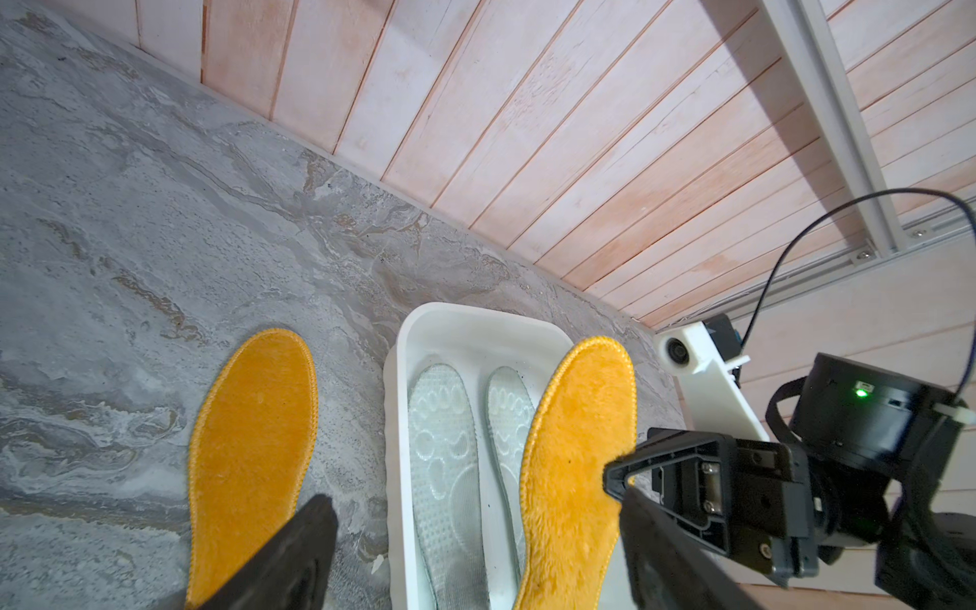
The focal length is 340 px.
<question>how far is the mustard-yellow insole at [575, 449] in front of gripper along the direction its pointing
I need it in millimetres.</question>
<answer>88 millimetres</answer>
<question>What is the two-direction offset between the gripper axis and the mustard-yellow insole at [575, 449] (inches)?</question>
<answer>2.3 inches to the right / 3.0 inches down</answer>
